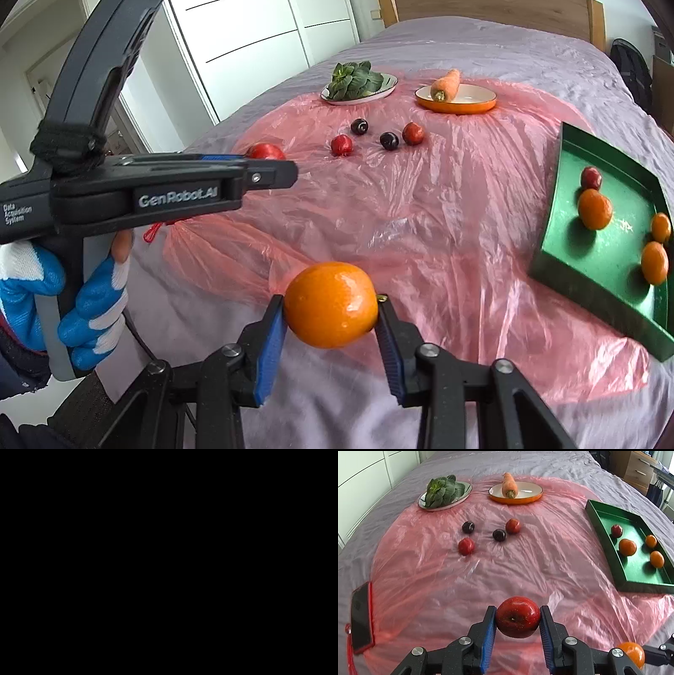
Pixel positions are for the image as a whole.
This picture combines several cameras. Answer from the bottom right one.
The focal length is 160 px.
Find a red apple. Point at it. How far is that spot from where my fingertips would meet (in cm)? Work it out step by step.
Where the fingertips would meet: at (516, 610), depth ≈ 13.1 cm
Red apple: at (517, 620), depth ≈ 9.9 cm
Forward = object depth - fingertip depth = 9.9 - 13.1 = -3.2 cm
Right of the fingertips ≈ 0.1 cm
Down from the fingertips ≈ -0.2 cm
Straight-line distance = sqrt(forward^2 + right^2 + down^2) = sqrt((-3.2)^2 + 0.1^2 + (-0.2)^2) = 3.2 cm
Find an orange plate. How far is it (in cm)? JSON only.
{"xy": [531, 493], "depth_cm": 46.8}
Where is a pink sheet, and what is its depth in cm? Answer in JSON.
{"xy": [516, 566], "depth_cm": 27.9}
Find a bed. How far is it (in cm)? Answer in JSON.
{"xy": [516, 453], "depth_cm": 88.4}
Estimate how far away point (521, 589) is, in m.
0.249
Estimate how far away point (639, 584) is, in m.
0.232
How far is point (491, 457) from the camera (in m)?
0.805
